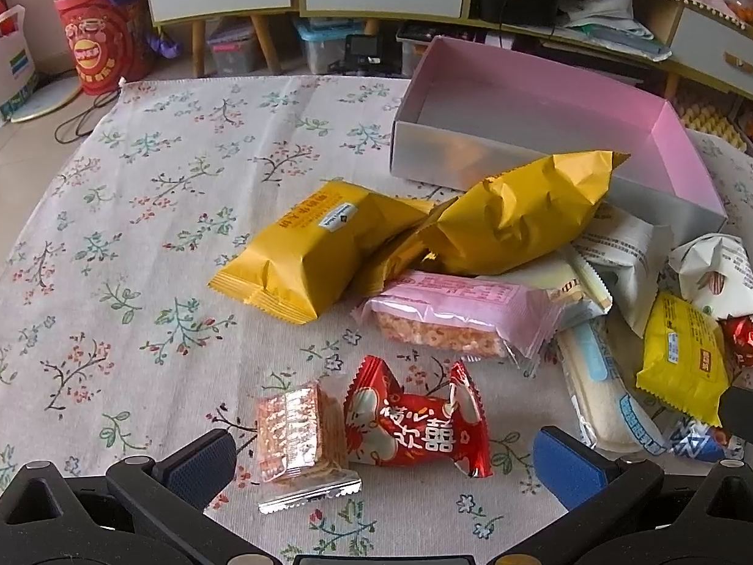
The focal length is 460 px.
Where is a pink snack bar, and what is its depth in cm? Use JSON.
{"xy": [478, 318], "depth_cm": 19.0}
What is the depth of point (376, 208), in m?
0.244
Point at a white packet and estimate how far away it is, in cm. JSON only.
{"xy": [627, 249], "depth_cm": 22.0}
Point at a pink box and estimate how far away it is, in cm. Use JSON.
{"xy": [481, 111], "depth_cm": 36.9}
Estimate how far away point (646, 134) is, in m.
0.383
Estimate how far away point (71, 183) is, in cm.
30.9
